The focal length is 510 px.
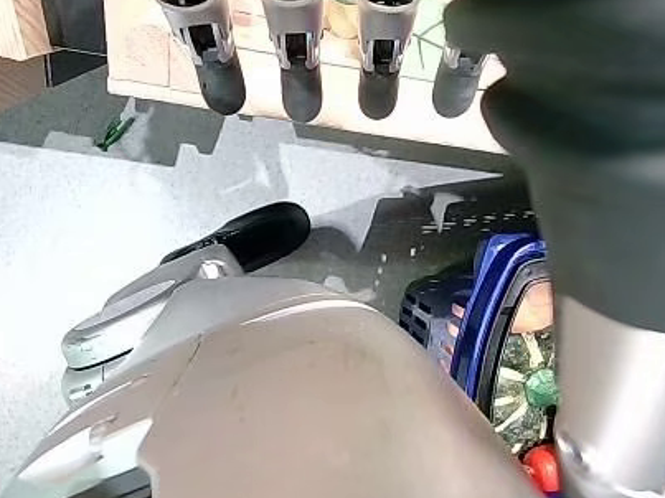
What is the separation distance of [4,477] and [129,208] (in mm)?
353

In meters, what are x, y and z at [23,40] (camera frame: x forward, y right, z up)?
(0.227, -0.135, 0.091)

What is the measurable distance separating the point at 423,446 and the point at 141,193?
60.0 centimetres

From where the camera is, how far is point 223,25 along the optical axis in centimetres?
13.8

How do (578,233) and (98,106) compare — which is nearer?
(578,233)

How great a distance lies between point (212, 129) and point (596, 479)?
624 millimetres

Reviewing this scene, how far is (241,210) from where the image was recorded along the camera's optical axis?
0.653m

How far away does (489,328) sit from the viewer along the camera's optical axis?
1.113ft

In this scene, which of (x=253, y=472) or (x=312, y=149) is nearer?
(x=253, y=472)

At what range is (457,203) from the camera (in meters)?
0.704

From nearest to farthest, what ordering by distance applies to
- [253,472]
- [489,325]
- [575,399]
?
[575,399] → [253,472] → [489,325]

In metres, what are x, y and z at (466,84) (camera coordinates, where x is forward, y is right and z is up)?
(0.159, 0.042, 0.052)

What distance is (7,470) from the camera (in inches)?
25.13

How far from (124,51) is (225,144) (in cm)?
44.8

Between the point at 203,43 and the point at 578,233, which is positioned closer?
the point at 578,233

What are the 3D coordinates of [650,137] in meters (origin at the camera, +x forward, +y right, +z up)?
(0.046, 0.029, 0.010)

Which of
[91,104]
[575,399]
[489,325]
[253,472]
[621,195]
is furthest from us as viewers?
[91,104]

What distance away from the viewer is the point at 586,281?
6.0cm

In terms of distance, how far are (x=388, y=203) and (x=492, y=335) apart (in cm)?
36.7

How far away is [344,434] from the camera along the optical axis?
0.343 feet

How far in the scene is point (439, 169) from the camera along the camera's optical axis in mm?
693

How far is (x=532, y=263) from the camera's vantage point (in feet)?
1.130
